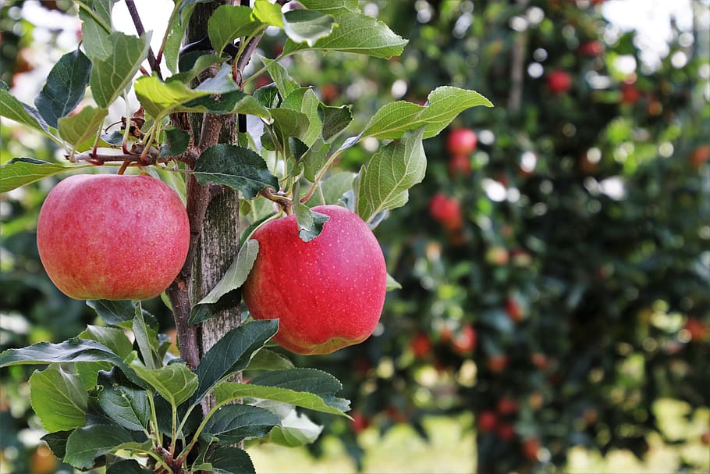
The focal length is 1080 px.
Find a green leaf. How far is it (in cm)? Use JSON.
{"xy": [291, 389], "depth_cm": 58.2}
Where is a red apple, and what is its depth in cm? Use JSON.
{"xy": [113, 237], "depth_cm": 56.5}
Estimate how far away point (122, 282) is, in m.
0.571
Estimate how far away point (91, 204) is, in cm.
56.5
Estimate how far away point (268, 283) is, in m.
0.604
